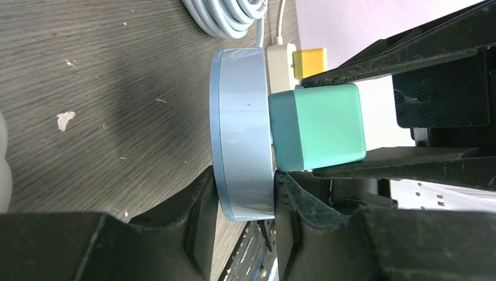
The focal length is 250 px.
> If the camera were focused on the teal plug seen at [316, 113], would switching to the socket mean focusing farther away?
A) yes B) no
A
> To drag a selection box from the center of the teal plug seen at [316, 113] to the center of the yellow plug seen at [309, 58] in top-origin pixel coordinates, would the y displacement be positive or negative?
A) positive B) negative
B
